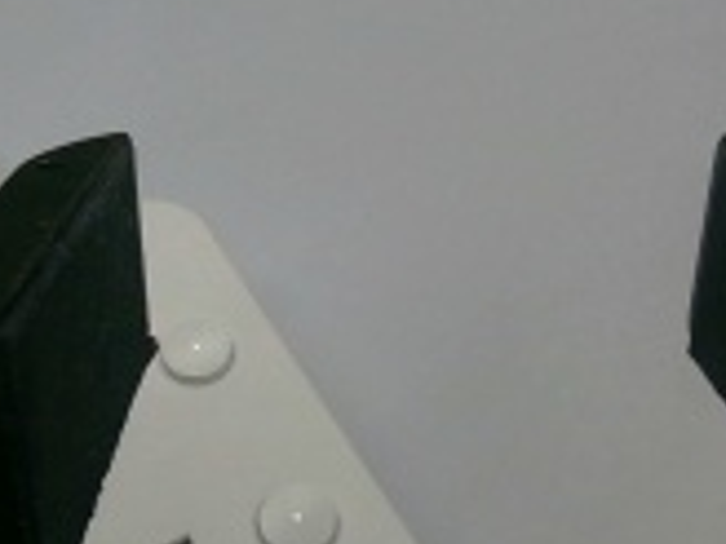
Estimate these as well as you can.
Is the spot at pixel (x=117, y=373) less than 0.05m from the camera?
no

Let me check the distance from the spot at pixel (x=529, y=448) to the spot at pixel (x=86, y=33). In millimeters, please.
199mm

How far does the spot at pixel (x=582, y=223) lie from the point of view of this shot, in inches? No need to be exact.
11in

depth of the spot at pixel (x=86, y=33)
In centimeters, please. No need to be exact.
32cm

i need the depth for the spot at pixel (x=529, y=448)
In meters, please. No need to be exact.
0.23m

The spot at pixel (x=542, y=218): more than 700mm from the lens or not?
no

